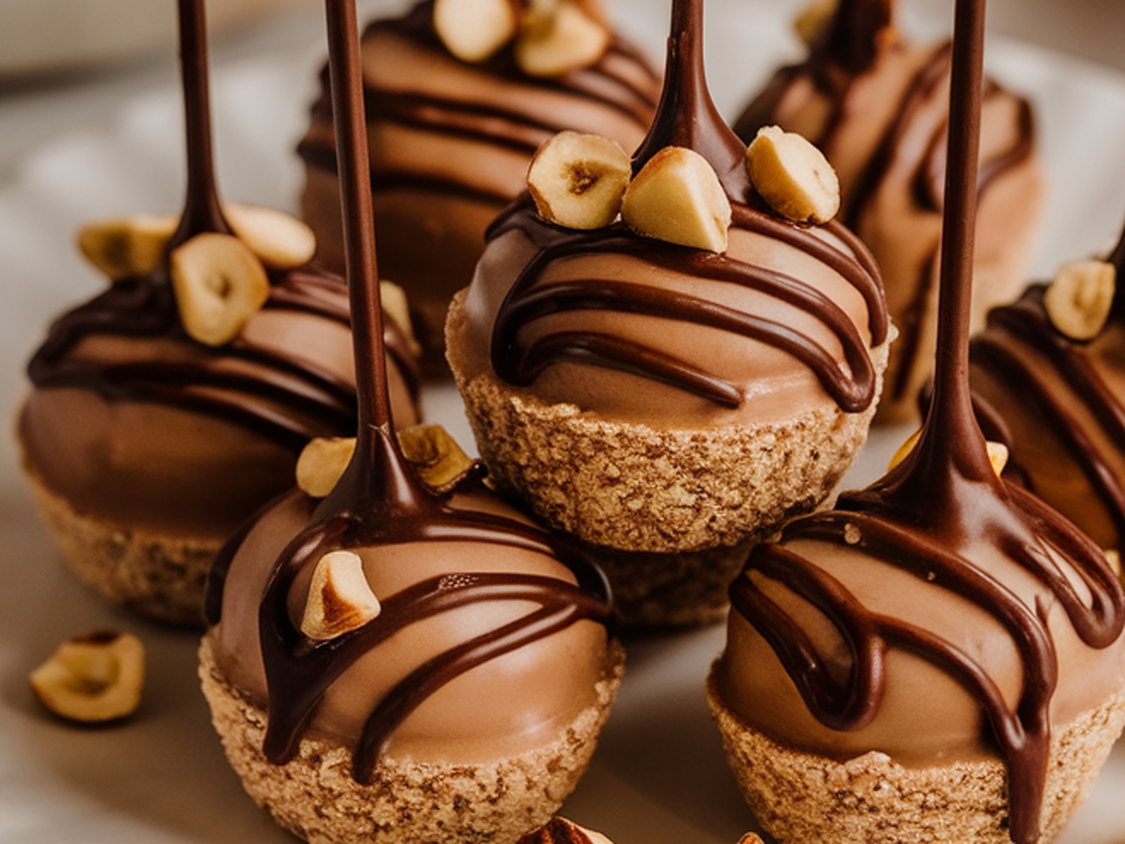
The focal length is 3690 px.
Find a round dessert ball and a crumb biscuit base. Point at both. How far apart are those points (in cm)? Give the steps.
Round dessert ball: at (410, 680), depth ~ 33.7 cm
Crumb biscuit base: at (659, 468), depth ~ 34.5 cm
Difference across the image ~ 2.9 cm
Depth difference = 34.5 - 33.7 = 0.8 cm
Straight-line distance = sqrt(difference across the image**2 + depth difference**2) = sqrt(2.9**2 + 0.8**2) = 3.0 cm
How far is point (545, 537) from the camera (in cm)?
35.0
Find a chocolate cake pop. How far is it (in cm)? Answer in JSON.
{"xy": [681, 287], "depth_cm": 34.2}
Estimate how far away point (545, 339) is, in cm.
34.4
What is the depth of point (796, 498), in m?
0.354
